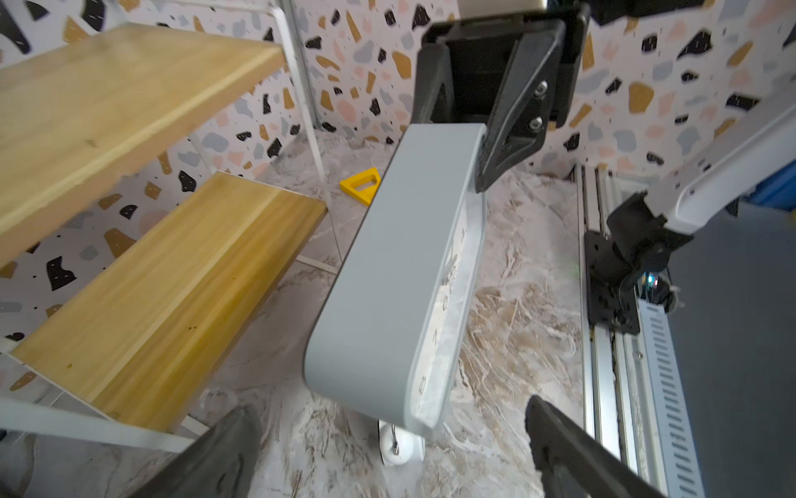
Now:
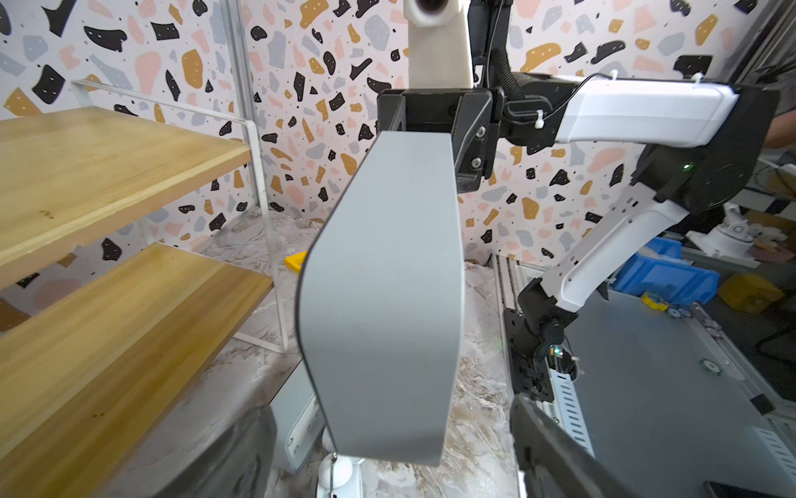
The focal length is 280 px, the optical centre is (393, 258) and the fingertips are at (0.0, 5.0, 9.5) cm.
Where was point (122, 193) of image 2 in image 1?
[157, 114]
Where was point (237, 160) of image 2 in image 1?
[269, 65]
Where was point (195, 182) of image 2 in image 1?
[229, 95]
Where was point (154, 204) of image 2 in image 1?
[188, 125]
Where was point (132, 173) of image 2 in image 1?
[167, 91]
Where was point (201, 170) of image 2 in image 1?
[232, 80]
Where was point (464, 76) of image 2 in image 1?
out of view
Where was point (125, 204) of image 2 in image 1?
[159, 126]
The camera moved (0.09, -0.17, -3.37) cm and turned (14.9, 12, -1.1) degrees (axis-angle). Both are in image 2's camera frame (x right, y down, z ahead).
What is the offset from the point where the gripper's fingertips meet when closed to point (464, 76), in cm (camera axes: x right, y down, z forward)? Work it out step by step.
Match in image 1: out of view, so can't triangulate
Depth ≈ 22.9 cm
Right of the camera ≈ 5.8 cm
Down from the camera ≈ -14.0 cm
From the fingertips = (right, down, depth) − fingertips = (5.8, -14.0, 22.9) − (0.0, 5.0, 9.5) = (5.8, -19.0, 13.4) cm
Would the fingertips close on that exact spot? no
